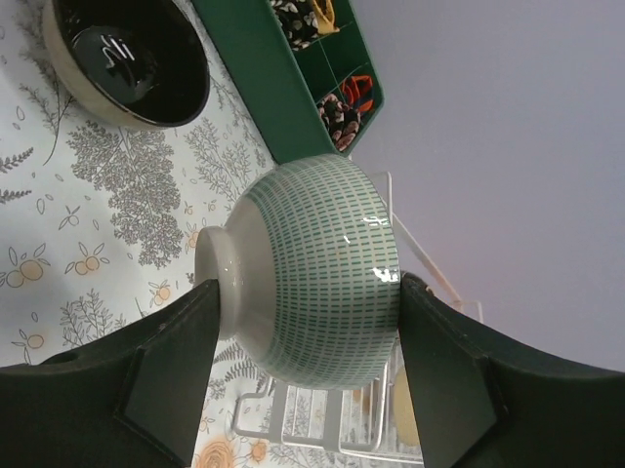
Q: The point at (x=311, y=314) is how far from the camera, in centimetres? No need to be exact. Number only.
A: 14
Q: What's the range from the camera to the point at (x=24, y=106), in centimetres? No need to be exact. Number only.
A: 24
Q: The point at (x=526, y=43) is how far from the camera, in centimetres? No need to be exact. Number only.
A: 51
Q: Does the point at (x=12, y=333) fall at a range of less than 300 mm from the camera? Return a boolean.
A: True
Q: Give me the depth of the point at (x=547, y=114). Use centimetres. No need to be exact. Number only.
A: 53
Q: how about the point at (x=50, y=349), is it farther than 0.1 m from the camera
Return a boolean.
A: True
